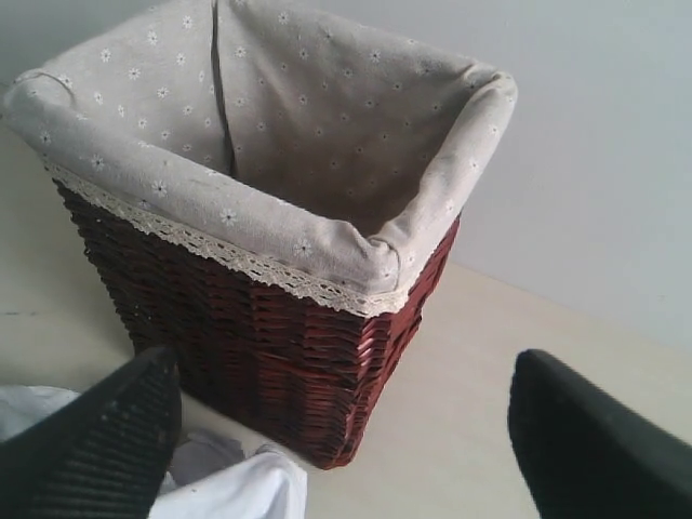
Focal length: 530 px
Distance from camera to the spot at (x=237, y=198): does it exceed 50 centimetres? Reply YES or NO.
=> NO
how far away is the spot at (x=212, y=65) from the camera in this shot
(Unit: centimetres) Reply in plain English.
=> Seen from the camera, the spot at (x=212, y=65) lies at a depth of 50.2 centimetres.
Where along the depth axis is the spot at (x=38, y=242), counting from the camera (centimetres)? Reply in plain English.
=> Measured from the camera, the spot at (x=38, y=242) is 73.0 centimetres away.
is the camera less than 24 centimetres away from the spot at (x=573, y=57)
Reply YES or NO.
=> NO
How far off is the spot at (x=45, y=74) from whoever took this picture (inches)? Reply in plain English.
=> Measured from the camera, the spot at (x=45, y=74) is 14.4 inches away.
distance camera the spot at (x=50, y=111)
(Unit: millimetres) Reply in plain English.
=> The depth of the spot at (x=50, y=111) is 331 millimetres.
